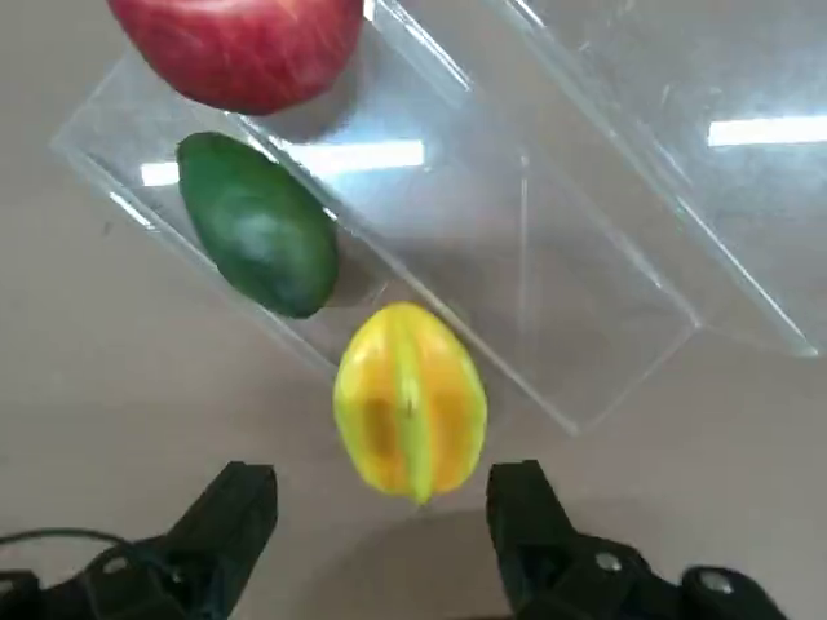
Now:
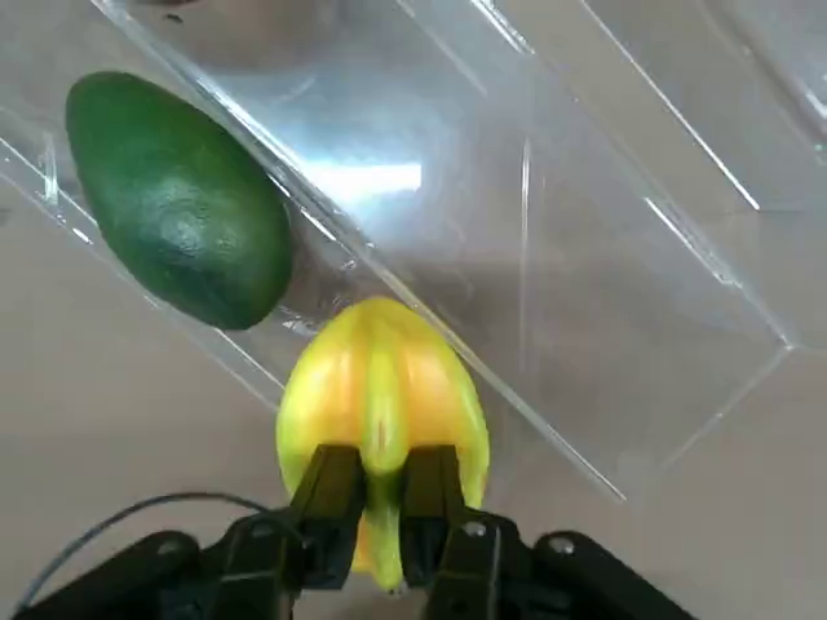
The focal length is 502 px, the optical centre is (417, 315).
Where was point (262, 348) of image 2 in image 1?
[308, 329]
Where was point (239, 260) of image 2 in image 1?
[305, 269]
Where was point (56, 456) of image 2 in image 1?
[148, 416]
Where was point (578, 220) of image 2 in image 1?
[555, 224]
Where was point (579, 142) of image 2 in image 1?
[556, 163]
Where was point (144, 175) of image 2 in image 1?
[239, 211]
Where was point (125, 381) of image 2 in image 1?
[201, 357]
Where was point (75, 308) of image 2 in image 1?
[161, 300]
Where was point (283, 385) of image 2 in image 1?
[324, 358]
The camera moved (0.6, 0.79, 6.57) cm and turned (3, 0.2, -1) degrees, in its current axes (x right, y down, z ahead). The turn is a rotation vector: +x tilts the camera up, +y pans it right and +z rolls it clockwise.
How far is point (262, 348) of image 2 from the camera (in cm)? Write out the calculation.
In image 1: (308, 329)
Lens distortion: small
With the camera's turn undone = (308, 329) rotated by (-3, -0.2, 1) degrees = (305, 353)
Shift in x = 305 − 262 = 43 px
Pixels from centre = 305 − 417 = -112 px
Depth = (focal length × move right − pixels from centre × move ahead) ÷ shift = (502 × 0.6 − (-112) × 6.57) ÷ 43 = (301.2 − (-735.84)) ÷ 43 = 1037.04 ÷ 43 = 24.1 cm
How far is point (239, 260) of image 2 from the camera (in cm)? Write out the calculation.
In image 1: (305, 269)
Lens distortion: small
With the camera's turn undone = (305, 269) rotated by (-3, -0.2, 1) degrees = (304, 293)
Shift in x = 304 − 239 = 65 px
Pixels from centre = 304 − 417 = -113 px
Depth = (focal length × move right − pixels from centre × move ahead) ÷ shift = (502 × 0.6 − (-113) × 6.57) ÷ 65 = (301.2 − (-742.41)) ÷ 65 = 1043.61 ÷ 65 = 16.1 cm
